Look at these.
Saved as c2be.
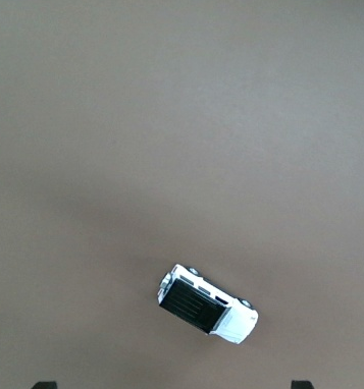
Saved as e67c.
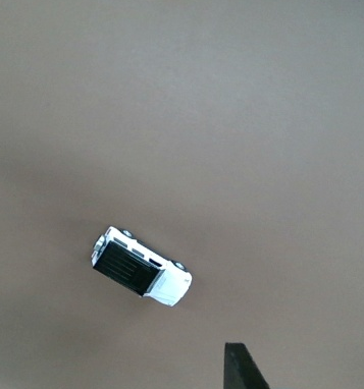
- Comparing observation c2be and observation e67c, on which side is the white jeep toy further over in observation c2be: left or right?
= right
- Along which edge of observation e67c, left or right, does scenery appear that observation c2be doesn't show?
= right
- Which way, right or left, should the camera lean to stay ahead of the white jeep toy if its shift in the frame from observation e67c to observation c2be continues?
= right
